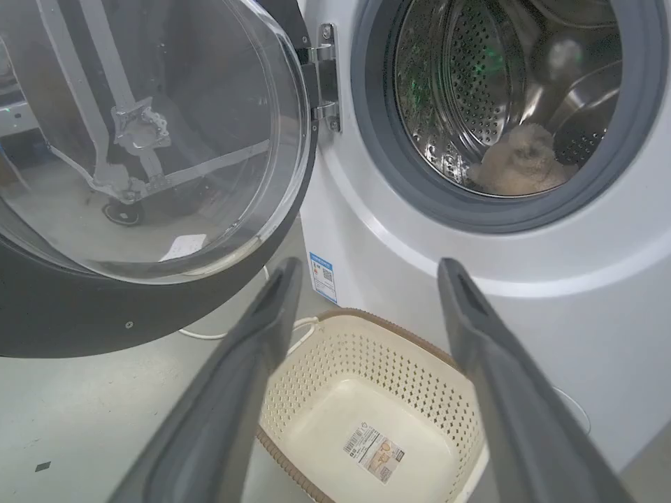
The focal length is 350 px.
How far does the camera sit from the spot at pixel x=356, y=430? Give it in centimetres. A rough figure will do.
54cm, roughly.

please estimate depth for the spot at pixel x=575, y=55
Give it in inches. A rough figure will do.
Its depth is about 22in.

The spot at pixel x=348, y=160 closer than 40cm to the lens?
No.

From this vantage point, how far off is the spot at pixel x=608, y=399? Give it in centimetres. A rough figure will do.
Somewhere near 37cm.

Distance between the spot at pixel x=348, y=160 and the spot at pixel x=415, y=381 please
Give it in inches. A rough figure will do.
Straight line: 14in.

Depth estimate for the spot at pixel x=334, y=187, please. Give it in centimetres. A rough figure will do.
Around 56cm.

